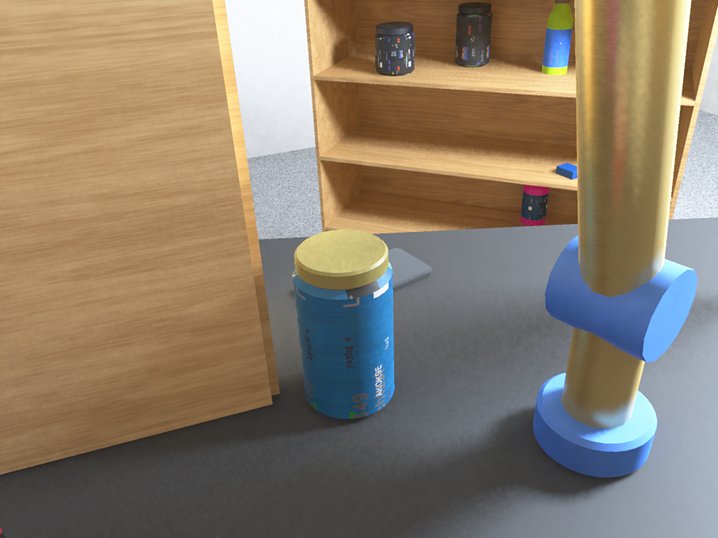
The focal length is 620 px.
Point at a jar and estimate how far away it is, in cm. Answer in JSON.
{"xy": [345, 322], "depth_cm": 47.0}
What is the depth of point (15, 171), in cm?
38.7
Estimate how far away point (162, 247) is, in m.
0.44
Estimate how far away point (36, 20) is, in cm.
35.3
